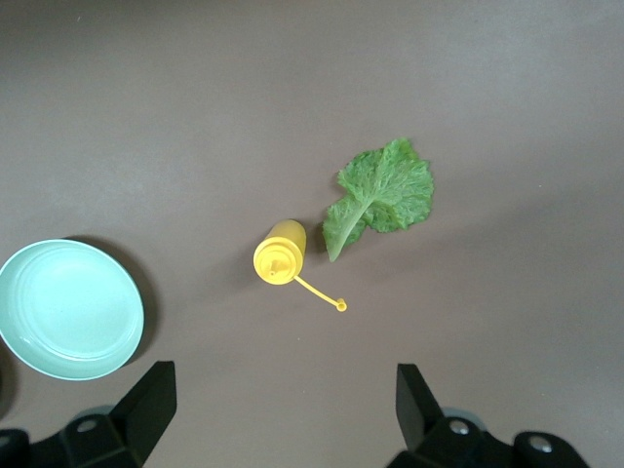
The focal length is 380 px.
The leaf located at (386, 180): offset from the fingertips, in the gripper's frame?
Right: 10.3 cm, then up: 9.2 cm, then forward: 31.7 cm.
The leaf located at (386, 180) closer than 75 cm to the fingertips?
Yes.
